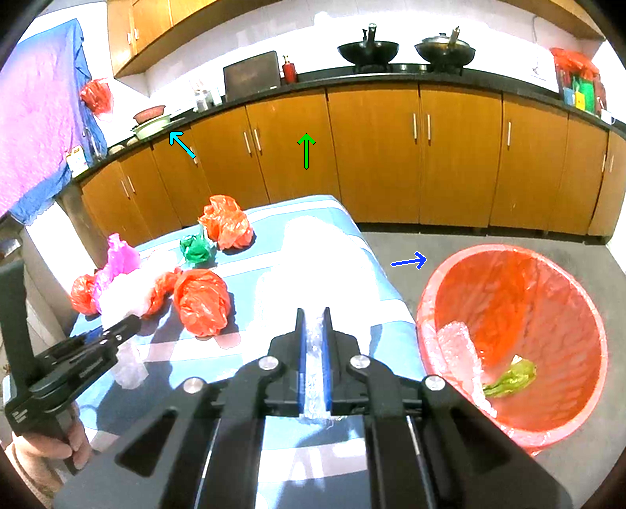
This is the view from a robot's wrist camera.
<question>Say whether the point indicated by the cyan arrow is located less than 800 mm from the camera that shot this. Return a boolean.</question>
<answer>false</answer>
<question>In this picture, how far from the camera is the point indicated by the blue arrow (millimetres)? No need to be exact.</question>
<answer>I'd estimate 991 mm.</answer>
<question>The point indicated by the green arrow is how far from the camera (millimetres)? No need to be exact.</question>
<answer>Approximately 972 mm.</answer>
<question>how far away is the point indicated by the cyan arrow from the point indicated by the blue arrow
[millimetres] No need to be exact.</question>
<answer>The distance is about 1498 mm.</answer>
